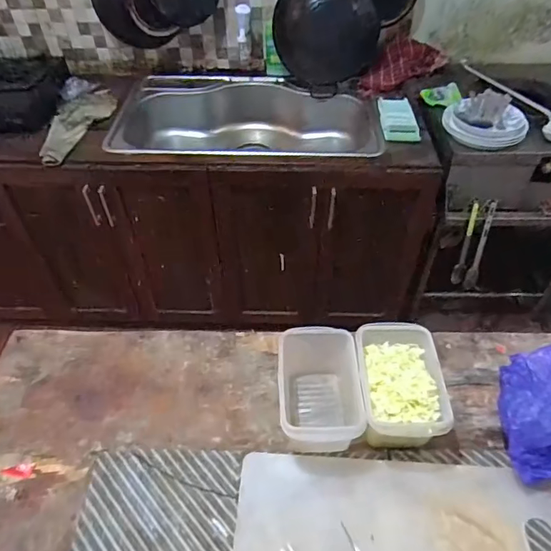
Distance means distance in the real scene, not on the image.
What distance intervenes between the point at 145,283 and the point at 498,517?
54.32 inches

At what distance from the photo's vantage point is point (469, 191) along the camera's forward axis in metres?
1.337

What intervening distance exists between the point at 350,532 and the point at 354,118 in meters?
1.365

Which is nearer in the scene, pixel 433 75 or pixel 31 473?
pixel 31 473

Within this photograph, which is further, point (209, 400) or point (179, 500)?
point (209, 400)

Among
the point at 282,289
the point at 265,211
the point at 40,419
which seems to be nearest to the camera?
the point at 40,419

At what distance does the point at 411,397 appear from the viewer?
586 mm

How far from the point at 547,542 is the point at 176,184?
128.5cm

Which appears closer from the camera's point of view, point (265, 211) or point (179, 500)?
point (179, 500)

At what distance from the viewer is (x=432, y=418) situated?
0.568 metres

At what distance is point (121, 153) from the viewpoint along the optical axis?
138.1cm

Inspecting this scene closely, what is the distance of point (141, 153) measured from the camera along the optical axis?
1.392 m

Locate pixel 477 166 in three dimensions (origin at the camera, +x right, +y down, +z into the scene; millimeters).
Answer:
(586, -315, 1305)

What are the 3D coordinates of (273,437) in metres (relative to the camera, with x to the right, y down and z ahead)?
(-0.003, 0.229, 0.638)

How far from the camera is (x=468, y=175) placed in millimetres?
1315

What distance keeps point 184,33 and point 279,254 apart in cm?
82.9

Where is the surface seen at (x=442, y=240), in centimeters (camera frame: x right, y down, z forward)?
(54.6, -11.3, 147.7)

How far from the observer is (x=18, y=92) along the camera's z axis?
1518 millimetres

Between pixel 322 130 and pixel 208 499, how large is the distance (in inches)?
54.00

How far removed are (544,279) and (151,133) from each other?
1550 mm

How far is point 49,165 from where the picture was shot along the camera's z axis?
4.153ft

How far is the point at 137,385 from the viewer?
696 millimetres

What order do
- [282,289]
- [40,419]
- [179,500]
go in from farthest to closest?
[282,289]
[40,419]
[179,500]
